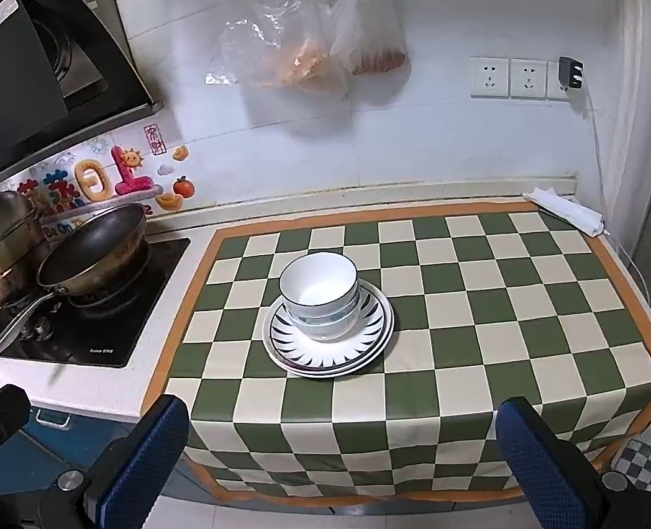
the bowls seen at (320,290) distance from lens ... 53.9 cm
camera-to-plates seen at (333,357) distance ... 53.9 cm
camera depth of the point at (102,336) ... 69.6 cm
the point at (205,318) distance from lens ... 68.8 cm
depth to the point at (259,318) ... 66.4 cm
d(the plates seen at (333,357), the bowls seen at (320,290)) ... 9.7 cm
